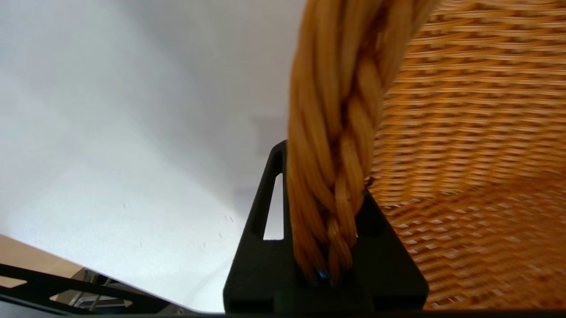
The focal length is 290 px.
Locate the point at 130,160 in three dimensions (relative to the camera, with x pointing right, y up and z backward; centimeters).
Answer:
(-9.2, 0.2, -16.7)

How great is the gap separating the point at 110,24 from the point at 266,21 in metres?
0.069

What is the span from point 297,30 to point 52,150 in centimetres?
14.6

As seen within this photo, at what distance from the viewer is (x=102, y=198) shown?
18.0 centimetres

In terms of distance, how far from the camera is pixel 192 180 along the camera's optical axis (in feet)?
0.604

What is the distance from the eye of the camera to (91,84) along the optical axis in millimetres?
137

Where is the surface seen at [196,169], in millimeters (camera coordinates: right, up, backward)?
(-57, -4, -180)

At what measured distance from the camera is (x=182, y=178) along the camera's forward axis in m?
0.182

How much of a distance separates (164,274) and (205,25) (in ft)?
0.665

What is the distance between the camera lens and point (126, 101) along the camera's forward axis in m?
0.146

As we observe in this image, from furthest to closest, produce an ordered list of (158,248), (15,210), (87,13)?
1. (158,248)
2. (15,210)
3. (87,13)

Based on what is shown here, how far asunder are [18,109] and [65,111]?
19 mm

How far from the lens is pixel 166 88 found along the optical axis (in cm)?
14.6

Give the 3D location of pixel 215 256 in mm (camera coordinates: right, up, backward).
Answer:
(-60, -78, -236)

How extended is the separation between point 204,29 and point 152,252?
171 millimetres

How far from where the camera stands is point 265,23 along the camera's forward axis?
0.445ft

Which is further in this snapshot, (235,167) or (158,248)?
(158,248)

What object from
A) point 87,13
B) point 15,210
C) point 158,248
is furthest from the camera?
point 158,248

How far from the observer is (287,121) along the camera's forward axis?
6.34 inches

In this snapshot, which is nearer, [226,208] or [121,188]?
[121,188]

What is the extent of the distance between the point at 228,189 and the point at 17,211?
0.128 m

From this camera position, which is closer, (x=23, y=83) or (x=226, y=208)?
(x=23, y=83)

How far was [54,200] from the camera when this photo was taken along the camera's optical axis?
0.174 m
